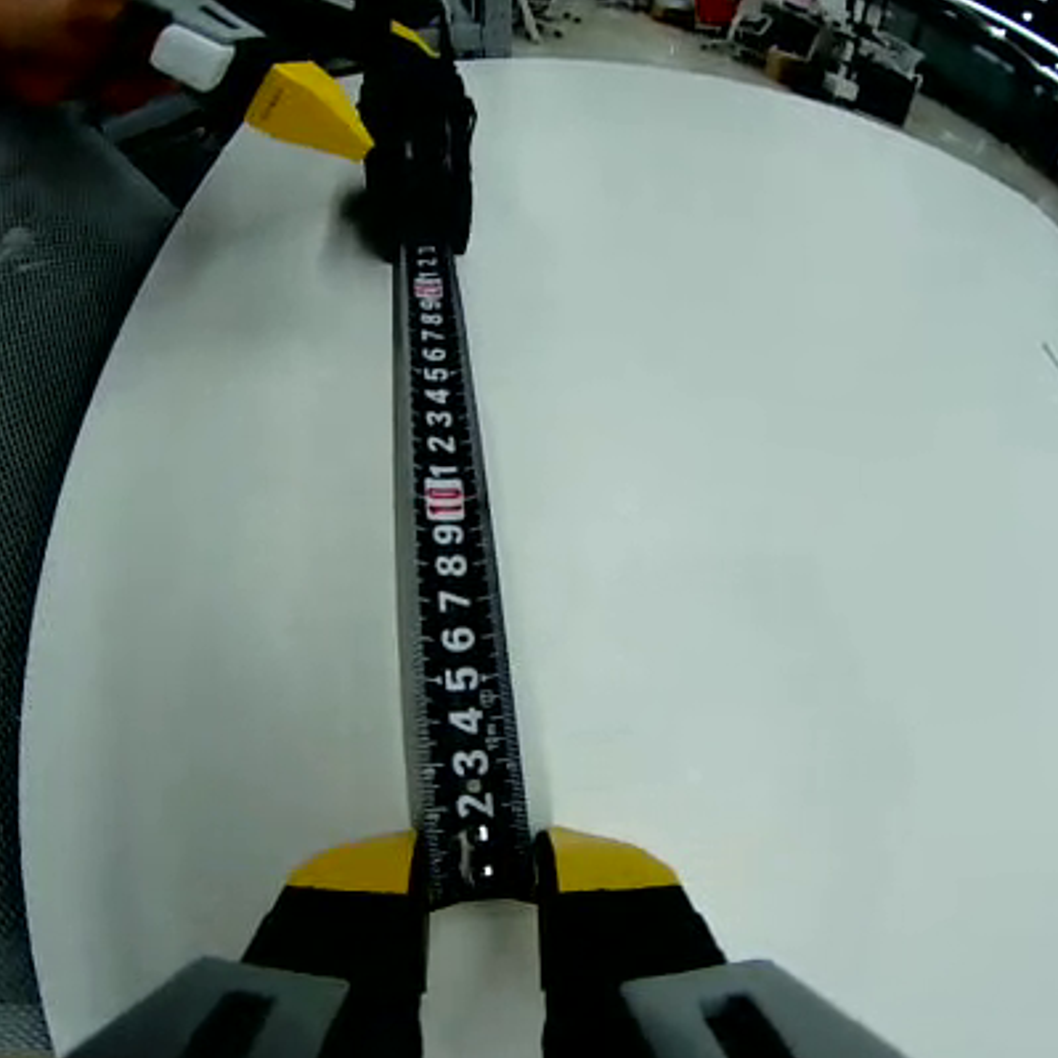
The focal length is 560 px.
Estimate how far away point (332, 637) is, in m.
0.149
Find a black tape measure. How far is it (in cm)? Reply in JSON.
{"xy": [462, 730], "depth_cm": 11.9}
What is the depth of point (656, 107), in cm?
32.7
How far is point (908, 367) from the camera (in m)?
0.197
